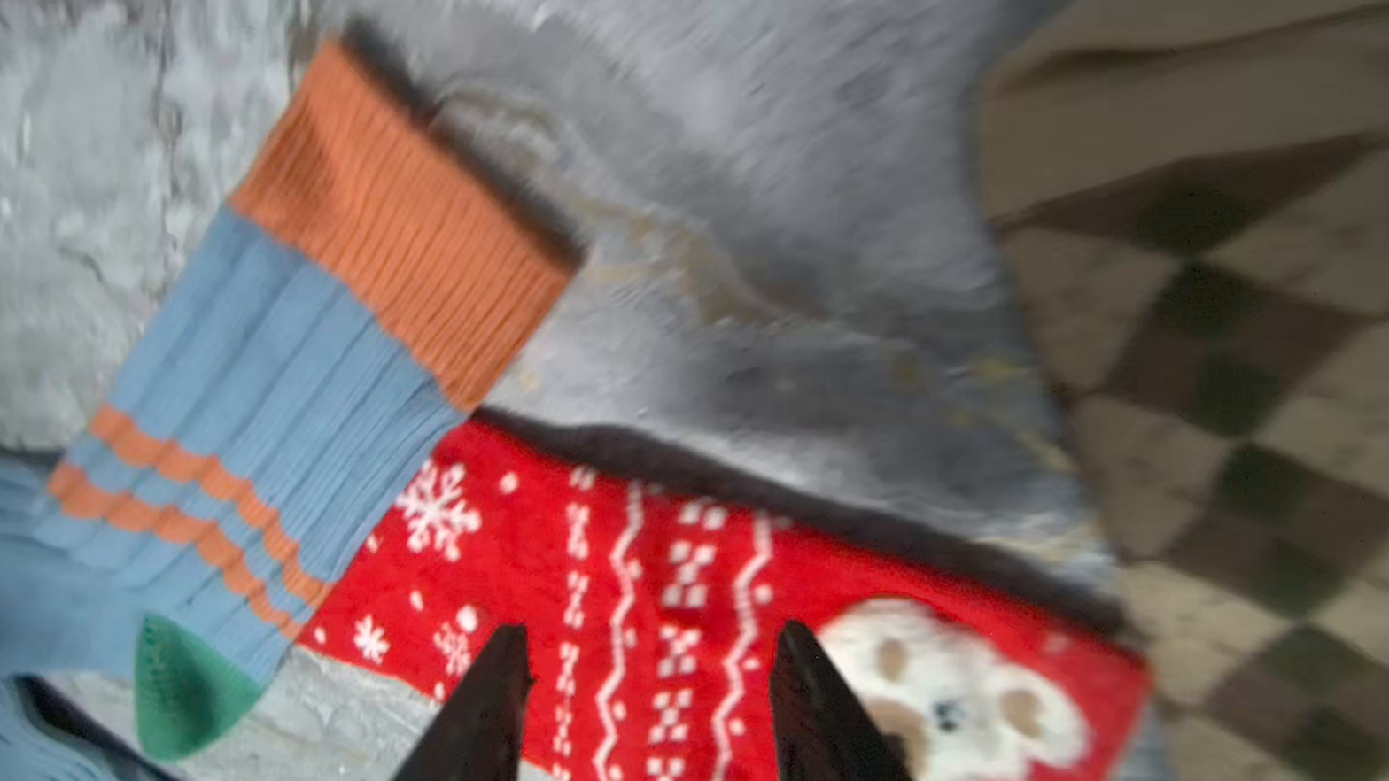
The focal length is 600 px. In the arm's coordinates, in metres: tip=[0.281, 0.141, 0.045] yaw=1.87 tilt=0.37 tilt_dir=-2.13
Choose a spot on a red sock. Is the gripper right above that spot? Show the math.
Red sock: at (656, 587)
Where the gripper would land: (703, 549)
Offset right in the image ≈ -0.010 m
Offset up in the image ≈ -0.009 m
Image right, in the arm's axes = (cos(yaw), sin(yaw)) = (cos(1.87), sin(1.87)) = (-0.295, 0.956)
Image up, in the arm's axes = (-sin(yaw), cos(yaw)) = (-0.956, -0.295)
Move = offset right × image right + offset up × image up = -0.010 × (-0.295, 0.956) + (-0.009) × (-0.956, -0.295) = (0.012, -0.007) m
Goal = tip + move = (0.281, 0.141) + (0.012, -0.007) = (0.293, 0.134) m
Distance to move = √(0.012² + (-0.007)²) = 0.014 m
Lined up (within 0.02 m)? 0.014 < 0.02, so yes
